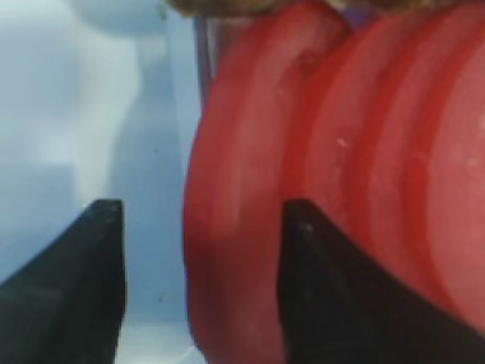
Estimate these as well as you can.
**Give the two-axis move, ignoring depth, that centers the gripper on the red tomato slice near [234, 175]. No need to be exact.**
5 mm to the right and 19 mm up

